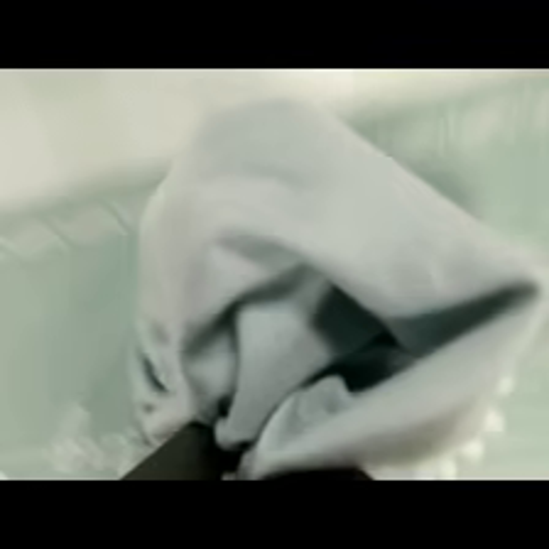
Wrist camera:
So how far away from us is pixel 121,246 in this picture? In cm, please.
Looks like 33.9 cm.
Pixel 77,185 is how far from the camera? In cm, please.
Somewhere near 33.0 cm.
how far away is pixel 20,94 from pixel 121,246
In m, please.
Looks like 0.100 m.
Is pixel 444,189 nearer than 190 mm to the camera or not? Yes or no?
No.
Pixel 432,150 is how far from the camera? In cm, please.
32.2 cm from the camera.
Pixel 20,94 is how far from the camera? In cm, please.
It's about 31.5 cm away.
